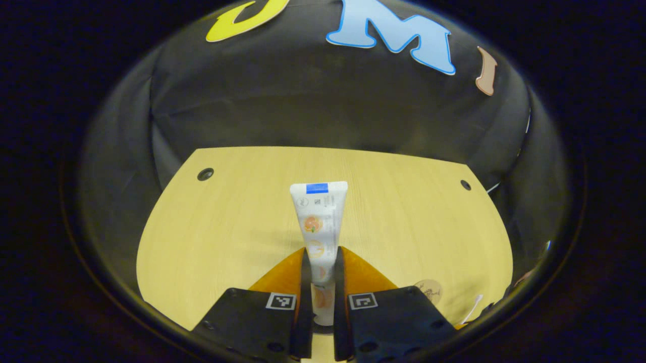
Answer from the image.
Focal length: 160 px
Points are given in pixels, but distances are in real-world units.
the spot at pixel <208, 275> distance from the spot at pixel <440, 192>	23.4 inches.
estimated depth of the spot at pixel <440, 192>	14.6 inches.
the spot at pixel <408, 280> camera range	8.0 inches.
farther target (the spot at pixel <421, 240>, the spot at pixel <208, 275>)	The spot at pixel <421, 240>.
